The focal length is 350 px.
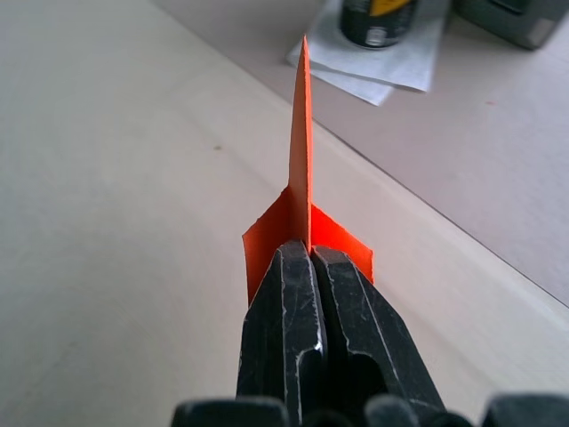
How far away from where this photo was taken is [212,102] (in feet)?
0.834

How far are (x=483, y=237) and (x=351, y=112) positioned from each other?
12.1 centimetres

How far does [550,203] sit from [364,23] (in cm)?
18.5

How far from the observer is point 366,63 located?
271mm

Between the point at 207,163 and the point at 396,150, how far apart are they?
128 millimetres

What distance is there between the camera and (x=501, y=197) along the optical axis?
222 mm

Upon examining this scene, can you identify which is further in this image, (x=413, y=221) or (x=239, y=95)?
(x=239, y=95)

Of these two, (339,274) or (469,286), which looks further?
(469,286)

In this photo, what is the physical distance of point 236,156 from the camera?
0.232m

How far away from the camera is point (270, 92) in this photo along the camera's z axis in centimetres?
25.7

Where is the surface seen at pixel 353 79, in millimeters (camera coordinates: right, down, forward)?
(52, -102, 265)

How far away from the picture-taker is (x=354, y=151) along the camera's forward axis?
23.6 centimetres

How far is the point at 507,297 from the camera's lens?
0.635 ft

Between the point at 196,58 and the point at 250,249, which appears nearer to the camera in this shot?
the point at 250,249

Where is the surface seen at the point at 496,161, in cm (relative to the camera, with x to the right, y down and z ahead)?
(14.3, -3.5, 23.4)

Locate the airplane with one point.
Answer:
[301,151]

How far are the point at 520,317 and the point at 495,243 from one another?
43mm

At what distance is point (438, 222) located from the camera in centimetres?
21.3
